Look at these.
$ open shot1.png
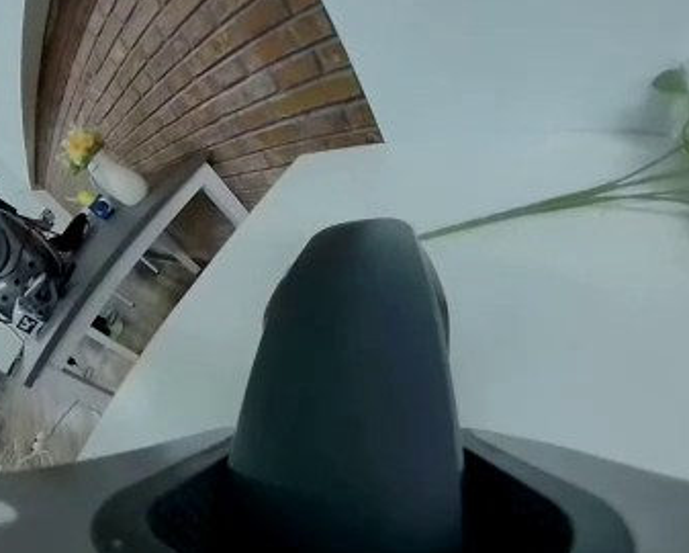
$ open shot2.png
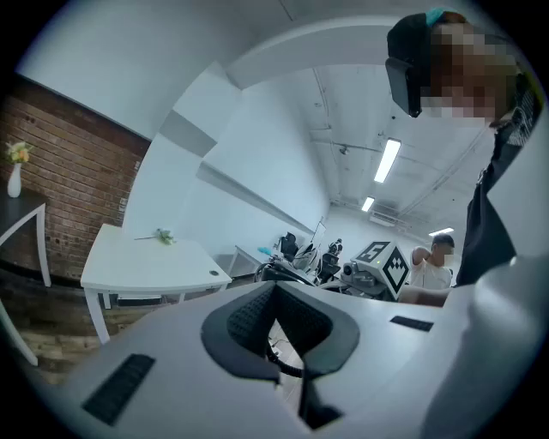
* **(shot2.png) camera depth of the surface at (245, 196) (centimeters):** 175
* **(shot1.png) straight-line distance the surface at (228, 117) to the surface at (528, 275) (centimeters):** 80
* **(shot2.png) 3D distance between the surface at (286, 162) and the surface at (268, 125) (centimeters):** 66
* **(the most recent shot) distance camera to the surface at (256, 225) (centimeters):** 212
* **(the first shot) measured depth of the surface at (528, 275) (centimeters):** 17
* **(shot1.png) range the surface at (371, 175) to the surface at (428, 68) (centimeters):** 12
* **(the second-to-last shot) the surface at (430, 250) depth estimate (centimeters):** 22
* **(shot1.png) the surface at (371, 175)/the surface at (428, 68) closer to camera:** surface at (428, 68)
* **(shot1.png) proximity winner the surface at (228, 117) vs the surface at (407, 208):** surface at (407, 208)
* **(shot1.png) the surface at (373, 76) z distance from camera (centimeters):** 28
